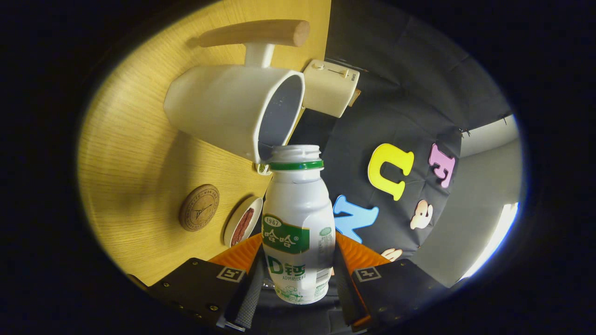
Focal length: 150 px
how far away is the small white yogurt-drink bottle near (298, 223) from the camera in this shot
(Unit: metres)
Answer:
Approximately 0.09 m.
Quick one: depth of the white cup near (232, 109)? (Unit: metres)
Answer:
0.06 m or so.
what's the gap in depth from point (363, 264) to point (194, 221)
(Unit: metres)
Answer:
Estimated 0.11 m.
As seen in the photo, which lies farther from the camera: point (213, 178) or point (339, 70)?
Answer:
Point (339, 70) is the more distant one.
